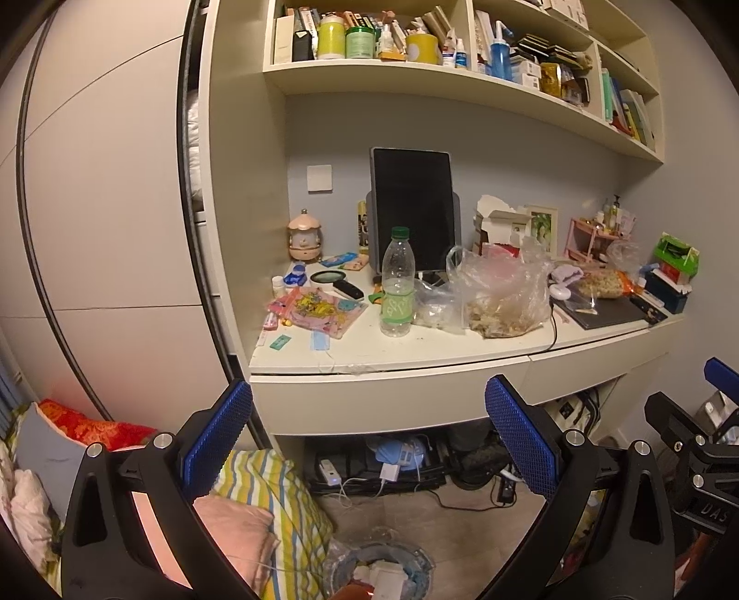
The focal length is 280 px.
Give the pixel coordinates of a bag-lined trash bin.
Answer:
(379, 573)

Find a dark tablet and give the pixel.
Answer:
(411, 208)

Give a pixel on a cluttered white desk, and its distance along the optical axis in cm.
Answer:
(416, 356), 53.4 cm

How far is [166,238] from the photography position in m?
0.41

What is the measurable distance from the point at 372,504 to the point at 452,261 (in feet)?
3.04

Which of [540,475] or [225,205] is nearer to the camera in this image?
[540,475]

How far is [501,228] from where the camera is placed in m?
0.77

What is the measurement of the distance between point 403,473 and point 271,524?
0.52 m

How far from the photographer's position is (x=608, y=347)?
559 millimetres

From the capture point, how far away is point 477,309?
1.946ft

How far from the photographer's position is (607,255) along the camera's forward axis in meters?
0.96

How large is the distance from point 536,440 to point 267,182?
0.73m

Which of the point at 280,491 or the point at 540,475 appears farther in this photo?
the point at 280,491

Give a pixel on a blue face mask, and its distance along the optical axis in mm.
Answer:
(319,344), 561 mm

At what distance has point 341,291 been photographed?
2.422ft

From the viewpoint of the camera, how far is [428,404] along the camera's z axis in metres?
0.55

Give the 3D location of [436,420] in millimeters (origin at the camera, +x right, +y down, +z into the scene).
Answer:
(155, 270, 581)

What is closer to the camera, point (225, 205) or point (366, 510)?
point (225, 205)

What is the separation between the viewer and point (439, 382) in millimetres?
524

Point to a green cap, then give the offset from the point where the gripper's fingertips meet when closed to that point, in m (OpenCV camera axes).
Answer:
(400, 232), offset (0.061, -0.155, 0.371)

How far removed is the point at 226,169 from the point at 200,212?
0.10 m

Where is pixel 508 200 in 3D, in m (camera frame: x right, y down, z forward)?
(0.560, -0.395, 0.978)
